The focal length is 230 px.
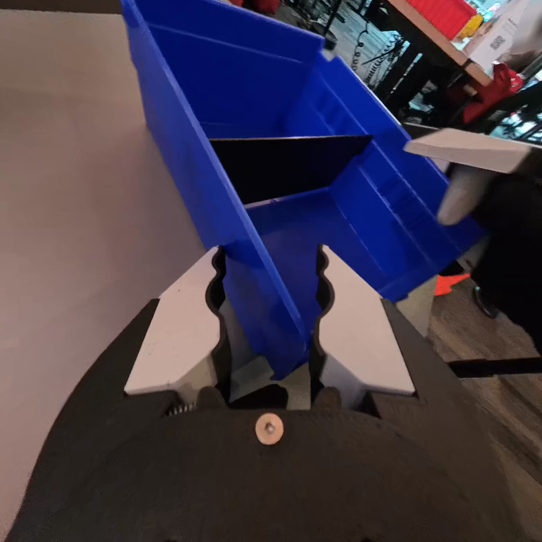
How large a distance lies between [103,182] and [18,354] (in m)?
0.14

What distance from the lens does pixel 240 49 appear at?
0.22m

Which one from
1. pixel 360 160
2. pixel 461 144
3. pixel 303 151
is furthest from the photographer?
pixel 360 160

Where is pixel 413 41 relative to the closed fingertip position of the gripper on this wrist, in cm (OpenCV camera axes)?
(67.8, -107.6, 93.2)

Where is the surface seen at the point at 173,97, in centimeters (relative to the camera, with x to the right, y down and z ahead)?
(-5.8, -10.3, 13.5)

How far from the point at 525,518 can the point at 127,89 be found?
206.8cm

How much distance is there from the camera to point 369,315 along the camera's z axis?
0.273 feet

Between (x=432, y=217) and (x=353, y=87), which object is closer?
(x=432, y=217)

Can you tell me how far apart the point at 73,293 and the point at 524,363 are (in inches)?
23.87

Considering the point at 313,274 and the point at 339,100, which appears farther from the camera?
the point at 339,100

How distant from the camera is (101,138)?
0.698 ft

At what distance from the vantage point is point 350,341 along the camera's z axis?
7.3cm

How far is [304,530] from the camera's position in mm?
37

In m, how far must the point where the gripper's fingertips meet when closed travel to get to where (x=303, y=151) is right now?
0.10

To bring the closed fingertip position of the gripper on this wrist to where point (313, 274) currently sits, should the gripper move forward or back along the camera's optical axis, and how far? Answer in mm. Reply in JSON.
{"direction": "forward", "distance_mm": 81}

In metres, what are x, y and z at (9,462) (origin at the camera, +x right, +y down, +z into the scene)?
(-0.130, 0.095, 0.113)

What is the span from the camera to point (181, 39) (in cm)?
19.5

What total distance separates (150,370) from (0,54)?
0.34 meters

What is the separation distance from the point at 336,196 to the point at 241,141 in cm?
17.1

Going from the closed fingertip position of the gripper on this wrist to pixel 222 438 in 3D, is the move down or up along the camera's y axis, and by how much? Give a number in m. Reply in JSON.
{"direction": "down", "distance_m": 0.050}

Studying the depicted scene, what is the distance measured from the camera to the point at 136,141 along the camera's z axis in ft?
0.74

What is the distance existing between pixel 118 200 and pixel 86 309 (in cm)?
9.6

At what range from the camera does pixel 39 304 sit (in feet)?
0.47

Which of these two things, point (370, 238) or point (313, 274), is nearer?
point (313, 274)

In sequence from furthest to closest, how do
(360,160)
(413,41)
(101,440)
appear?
(413,41) → (360,160) → (101,440)

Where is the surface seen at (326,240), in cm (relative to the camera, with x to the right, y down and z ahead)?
(6.4, -3.4, 25.9)

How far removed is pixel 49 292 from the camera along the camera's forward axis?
5.84 inches
